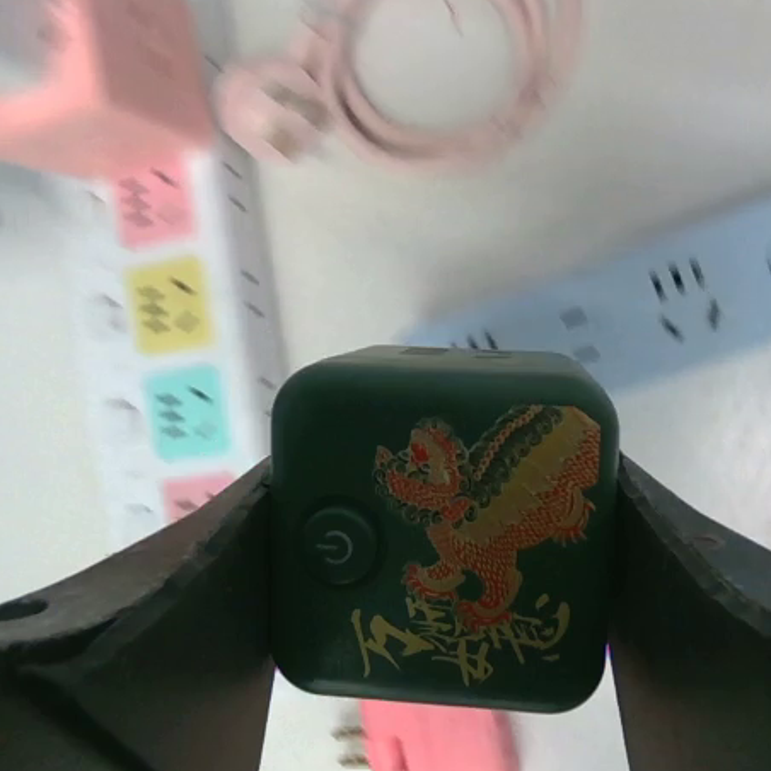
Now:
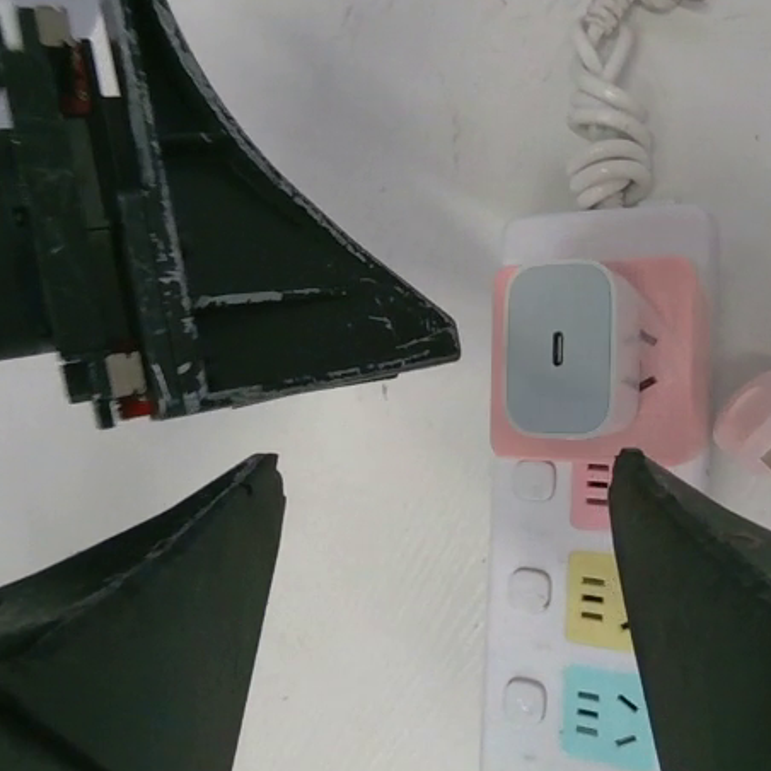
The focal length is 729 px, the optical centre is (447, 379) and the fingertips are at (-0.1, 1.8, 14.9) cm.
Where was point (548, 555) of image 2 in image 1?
[110, 281]
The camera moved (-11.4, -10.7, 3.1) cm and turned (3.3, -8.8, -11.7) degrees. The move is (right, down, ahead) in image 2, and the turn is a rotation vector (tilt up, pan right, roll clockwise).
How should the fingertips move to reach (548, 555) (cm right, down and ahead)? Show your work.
In image 1: (110, 281)
Lens distortion: small
With the camera's turn undone = (110, 281) rotated by (-3.3, 8.8, 11.7) degrees = (260, 276)
Shift in x = 260 - 548 = -288 px
Pixels from centre = 260 - 447 = -187 px
Depth = (focal length * move right - pixels from centre * move ahead) / shift = (729 * (-11.4) - (-187) * 3.1) / (-288) = (-8310.6 - (-579.7)) / (-288) = -7730.9 / (-288) = 26.8 cm
Right of the camera = (x - centre x) * depth / focal length = (548 - 447) * 26.8 / 729 = 3.7 cm
Down from the camera = (y - centre y) * depth / focal length = (555 - 379) * 26.8 / 729 = 6.5 cm
From the fingertips = (right, down, depth) - fingertips = (3.7, 6.5, 26.8) - (-0.1, 1.8, 14.9) = (3.8, 4.7, 11.9) cm
Between the fingers? no
